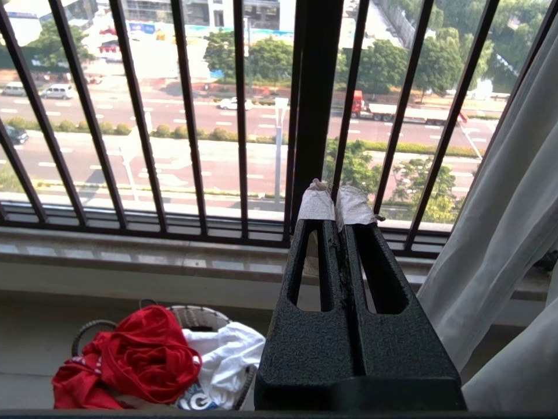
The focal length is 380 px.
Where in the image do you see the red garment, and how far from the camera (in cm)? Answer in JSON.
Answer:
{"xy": [143, 354], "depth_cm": 87.1}

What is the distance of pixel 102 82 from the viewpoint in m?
0.944

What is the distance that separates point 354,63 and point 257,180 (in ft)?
1.443

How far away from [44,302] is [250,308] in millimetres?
724

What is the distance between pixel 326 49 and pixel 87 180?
796 millimetres

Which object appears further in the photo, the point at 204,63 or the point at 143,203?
the point at 143,203

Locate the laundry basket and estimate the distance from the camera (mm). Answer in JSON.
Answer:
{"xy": [200, 318], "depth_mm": 1000}

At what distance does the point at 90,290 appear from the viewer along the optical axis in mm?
1321

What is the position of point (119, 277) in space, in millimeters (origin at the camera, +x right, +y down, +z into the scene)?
(-511, 220, 1260)

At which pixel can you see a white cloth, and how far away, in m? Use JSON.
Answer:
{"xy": [219, 354], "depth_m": 0.886}

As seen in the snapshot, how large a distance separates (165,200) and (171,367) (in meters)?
0.522

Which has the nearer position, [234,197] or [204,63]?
[204,63]

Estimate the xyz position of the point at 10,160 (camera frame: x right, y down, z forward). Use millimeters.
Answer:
(-734, -135, 1090)

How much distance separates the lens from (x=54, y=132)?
105.2 cm

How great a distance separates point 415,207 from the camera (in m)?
1.119

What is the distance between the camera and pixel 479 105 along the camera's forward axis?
0.882 meters

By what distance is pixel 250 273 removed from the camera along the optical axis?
1171 mm

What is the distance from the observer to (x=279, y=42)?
851 mm

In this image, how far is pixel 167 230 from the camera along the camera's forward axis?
1.210m
